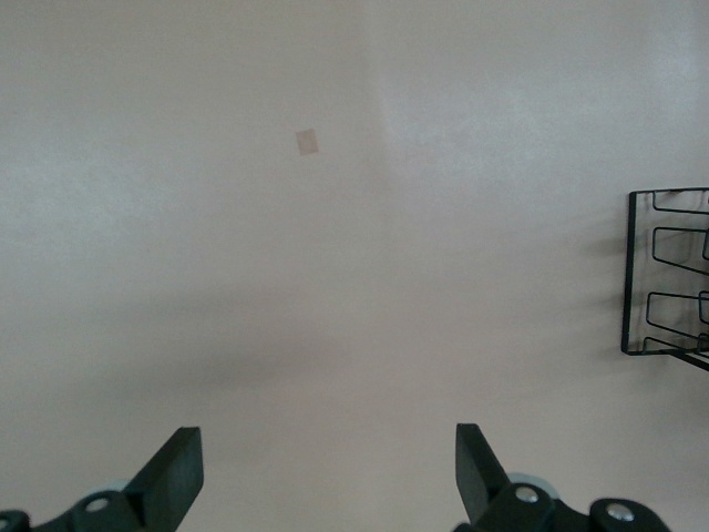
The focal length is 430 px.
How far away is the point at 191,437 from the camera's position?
0.143 meters

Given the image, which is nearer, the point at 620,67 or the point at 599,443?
the point at 620,67

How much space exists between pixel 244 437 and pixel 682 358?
2.039 feet

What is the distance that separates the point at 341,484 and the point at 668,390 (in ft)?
1.613

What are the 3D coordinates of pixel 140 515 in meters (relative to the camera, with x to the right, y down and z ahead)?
(-0.057, 0.064, 0.111)

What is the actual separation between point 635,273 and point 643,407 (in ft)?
0.652

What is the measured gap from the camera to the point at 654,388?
612mm

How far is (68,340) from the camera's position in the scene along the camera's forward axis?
1.912ft

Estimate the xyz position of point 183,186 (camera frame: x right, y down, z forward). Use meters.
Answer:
(-0.227, -0.109, 0.556)

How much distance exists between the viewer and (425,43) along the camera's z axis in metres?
0.538

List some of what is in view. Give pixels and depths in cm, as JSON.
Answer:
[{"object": "holder", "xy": [665, 278], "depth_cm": 58.8}]

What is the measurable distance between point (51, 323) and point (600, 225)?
75.7 cm

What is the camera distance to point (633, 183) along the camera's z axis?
0.569 m

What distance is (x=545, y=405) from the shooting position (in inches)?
24.09

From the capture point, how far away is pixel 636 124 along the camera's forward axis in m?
0.558

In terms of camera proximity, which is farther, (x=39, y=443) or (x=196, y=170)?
(x=39, y=443)

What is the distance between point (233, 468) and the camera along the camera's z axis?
0.616 meters

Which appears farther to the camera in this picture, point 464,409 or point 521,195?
point 464,409
